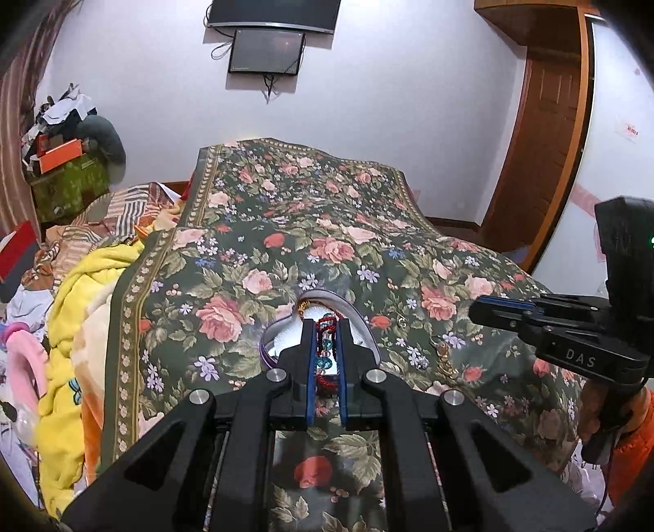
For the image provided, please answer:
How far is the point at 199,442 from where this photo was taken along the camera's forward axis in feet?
0.153

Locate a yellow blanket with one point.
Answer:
[77, 327]

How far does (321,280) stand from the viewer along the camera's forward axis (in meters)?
0.292

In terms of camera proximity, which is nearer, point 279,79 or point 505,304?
point 505,304

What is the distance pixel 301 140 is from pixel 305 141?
0.021 metres

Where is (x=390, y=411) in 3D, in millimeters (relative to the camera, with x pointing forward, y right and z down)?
(62, 18, 42)

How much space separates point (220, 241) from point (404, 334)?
265mm

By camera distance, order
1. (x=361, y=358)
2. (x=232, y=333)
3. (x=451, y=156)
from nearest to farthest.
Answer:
(x=361, y=358) → (x=232, y=333) → (x=451, y=156)

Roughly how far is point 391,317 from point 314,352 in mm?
209

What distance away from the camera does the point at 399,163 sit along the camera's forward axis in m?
1.666

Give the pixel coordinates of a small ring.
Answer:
[402,323]

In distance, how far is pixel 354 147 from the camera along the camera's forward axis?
1530 millimetres

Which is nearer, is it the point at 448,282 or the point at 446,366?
the point at 446,366

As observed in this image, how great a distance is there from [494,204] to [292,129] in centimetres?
184.0

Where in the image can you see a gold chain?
(445, 360)

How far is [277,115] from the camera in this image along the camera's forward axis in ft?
4.229

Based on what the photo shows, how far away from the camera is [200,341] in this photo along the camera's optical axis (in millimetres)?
206

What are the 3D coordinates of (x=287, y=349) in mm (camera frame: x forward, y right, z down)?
(95, -16, 34)

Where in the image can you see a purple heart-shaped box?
[355, 321]

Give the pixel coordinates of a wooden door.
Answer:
[539,135]

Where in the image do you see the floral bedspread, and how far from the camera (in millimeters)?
(285, 229), 350 millimeters

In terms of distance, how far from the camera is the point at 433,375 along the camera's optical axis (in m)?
0.221

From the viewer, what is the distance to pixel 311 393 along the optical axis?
0.073 metres
